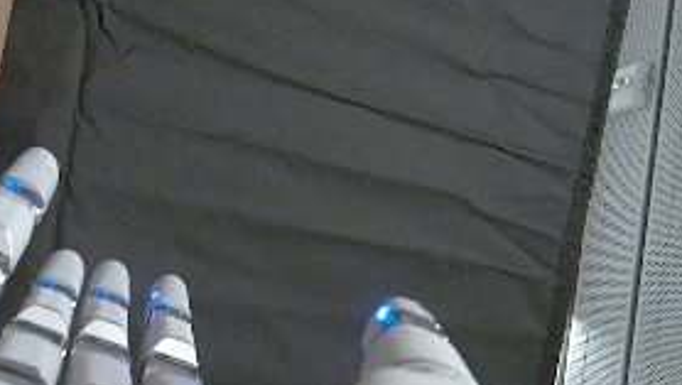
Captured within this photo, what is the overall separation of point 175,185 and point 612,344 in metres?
1.531

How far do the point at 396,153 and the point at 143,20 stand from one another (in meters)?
0.382

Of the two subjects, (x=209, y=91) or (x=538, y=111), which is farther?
(x=538, y=111)

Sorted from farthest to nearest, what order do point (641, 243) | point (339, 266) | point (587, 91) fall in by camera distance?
point (641, 243) > point (587, 91) > point (339, 266)

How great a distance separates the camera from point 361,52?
808mm

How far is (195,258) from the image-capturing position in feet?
2.114

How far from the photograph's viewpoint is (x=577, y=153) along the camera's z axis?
3.187 feet

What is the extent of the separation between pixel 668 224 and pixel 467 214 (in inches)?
43.17

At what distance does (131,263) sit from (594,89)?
0.763 metres

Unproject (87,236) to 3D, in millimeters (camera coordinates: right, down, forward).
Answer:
(-287, 43, 570)

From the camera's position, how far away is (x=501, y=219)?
90.2 centimetres

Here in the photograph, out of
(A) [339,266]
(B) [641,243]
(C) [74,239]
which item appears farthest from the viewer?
(B) [641,243]

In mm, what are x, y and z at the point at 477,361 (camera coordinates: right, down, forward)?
(194, 238, 868)

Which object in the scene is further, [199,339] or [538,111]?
[538,111]

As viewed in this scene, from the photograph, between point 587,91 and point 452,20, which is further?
point 587,91

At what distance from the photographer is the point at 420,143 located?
84.1 cm

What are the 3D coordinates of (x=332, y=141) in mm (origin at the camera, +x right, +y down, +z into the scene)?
(-18, -62, 769)

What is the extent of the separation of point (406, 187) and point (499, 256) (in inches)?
7.41

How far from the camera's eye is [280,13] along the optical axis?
2.456ft

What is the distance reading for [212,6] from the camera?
0.692m

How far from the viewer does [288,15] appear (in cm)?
75.4

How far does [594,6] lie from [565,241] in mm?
335

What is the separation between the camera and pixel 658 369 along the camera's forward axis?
1.641 metres
